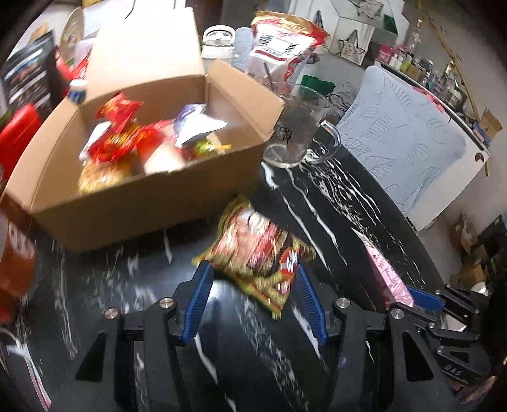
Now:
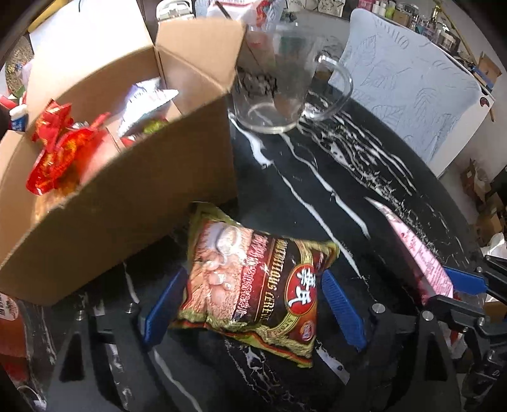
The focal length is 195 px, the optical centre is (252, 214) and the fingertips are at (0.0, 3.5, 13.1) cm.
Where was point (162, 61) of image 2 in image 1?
[210, 91]
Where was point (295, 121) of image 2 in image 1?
[298, 161]
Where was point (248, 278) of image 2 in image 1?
[262, 244]
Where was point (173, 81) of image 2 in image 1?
[217, 110]
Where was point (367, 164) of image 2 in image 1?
[344, 199]
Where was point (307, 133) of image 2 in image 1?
[305, 171]
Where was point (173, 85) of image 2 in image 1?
[217, 113]
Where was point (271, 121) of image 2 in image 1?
[281, 158]
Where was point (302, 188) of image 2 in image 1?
[295, 206]
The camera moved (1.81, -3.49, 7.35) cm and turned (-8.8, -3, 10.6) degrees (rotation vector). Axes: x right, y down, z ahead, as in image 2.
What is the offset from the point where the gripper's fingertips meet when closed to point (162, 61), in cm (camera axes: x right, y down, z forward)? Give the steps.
Same point in image 1: (210, 91)
Lens distortion: too large to triangulate
Depth ≈ 16.4 cm
Right of the camera ≈ -11.1 cm
Down from the camera ≈ -18.8 cm
Offset = (right, down, depth) - fingertips = (-11.1, -18.8, 16.4) - (0.0, 3.5, 13.1) = (-11.1, -22.3, 3.3) cm
If I closed now, would that point be between the fingertips? no
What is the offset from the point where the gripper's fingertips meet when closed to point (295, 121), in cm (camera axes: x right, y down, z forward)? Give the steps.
Same point in image 1: (298, 161)
Lens distortion: too large to triangulate
Depth ≈ 18.1 cm
Right of the camera ≈ 4.5 cm
Down from the camera ≈ -9.6 cm
Offset = (right, down, depth) - fingertips = (4.5, -9.6, 18.1) - (0.0, 3.5, 13.1) = (4.5, -13.1, 5.0) cm
If I closed now, would that point be between the fingertips? no
